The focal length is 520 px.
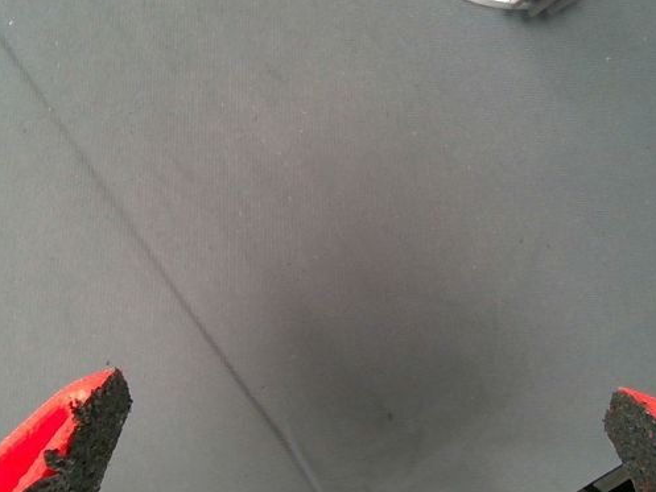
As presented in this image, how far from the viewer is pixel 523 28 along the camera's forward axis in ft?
0.72

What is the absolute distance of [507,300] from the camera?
228 mm

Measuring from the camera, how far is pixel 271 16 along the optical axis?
0.21 metres

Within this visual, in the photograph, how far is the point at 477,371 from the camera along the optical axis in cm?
23.0

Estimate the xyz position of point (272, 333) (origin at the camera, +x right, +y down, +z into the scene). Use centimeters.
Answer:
(-2.4, 3.8, 22.2)

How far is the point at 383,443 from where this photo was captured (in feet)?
0.75

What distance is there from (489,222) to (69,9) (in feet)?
0.63

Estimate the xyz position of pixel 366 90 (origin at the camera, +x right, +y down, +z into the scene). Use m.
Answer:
(0.016, -0.064, 0.217)

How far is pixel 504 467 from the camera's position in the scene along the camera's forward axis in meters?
0.23

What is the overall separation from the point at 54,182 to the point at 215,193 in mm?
66

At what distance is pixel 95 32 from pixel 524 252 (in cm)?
20.1

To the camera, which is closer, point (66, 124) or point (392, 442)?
point (66, 124)

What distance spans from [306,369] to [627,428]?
0.15 meters

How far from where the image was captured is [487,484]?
0.23m

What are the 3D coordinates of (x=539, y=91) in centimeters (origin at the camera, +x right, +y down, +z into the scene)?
(9.0, -6.6, 22.2)

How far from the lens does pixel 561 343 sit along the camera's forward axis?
0.760 ft

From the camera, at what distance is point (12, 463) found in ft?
0.22

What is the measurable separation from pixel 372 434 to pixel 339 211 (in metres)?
0.10

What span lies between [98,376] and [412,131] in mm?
169

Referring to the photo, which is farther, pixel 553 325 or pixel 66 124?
pixel 553 325
